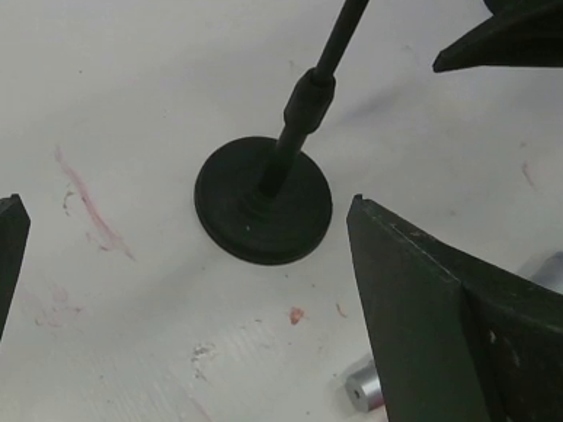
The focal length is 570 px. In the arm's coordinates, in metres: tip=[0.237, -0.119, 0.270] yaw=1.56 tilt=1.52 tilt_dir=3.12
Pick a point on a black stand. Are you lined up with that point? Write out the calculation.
Black stand: pixel (262, 200)
Spot straight below the gripper: (137, 418)
Error right in the picture: about 0.083 m
Error up in the picture: about 0.152 m
Picture right, in the arm's axes = (cos(yaw), sin(yaw)) = (cos(1.56), sin(1.56)) = (0.011, 1.000)
Picture up, in the arm's axes = (-sin(yaw), cos(yaw)) = (-1.000, 0.011)
Move = error right * picture right + error up * picture up = 0.083 * (0.011, 1.000) + 0.152 * (-1.000, 0.011) = (-0.151, 0.085) m
New position = tip + move = (0.237, -0.119) + (-0.151, 0.085) = (0.086, -0.034) m
Length of the move = sqrt((-0.151)^2 + 0.085^2) = 0.173 m
Lined up (within 0.02 m)? 0.173 >= 0.02, so no
